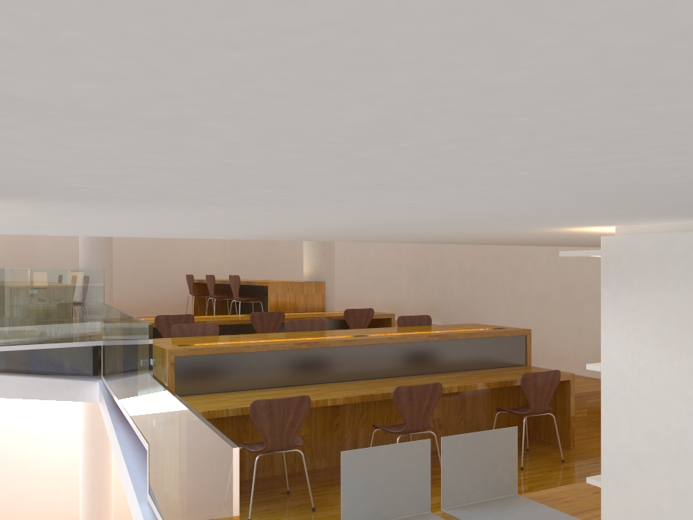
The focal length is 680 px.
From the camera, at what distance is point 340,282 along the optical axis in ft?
38.9

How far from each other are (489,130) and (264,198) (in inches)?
24.3

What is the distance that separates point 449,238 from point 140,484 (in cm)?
315

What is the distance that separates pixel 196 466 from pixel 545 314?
5491 millimetres

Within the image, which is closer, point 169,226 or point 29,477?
point 169,226

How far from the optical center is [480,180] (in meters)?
0.95

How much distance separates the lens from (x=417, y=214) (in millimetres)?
1517

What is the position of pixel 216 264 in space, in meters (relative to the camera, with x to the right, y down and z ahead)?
(-2.23, 0.08, 11.63)

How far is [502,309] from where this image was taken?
27.3 feet

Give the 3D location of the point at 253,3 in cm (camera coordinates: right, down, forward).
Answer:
(-4, -12, 32)

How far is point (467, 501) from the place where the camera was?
315cm

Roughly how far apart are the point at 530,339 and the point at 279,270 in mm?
6873

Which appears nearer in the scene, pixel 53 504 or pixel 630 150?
pixel 630 150

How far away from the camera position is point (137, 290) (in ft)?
36.0

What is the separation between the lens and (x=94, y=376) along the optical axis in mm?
7340

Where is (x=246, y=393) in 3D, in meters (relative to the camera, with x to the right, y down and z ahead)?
(-0.67, 0.90, 4.54)

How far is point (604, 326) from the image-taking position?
1932 millimetres

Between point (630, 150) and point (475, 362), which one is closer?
point (630, 150)

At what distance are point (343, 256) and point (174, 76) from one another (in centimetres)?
1133

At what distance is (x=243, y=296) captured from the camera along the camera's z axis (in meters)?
10.9

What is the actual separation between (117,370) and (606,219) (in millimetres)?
5144

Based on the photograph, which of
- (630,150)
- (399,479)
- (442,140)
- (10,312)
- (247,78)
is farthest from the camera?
(10,312)

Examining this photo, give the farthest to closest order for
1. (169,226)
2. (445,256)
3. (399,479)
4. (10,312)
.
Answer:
(445,256) → (10,312) → (399,479) → (169,226)
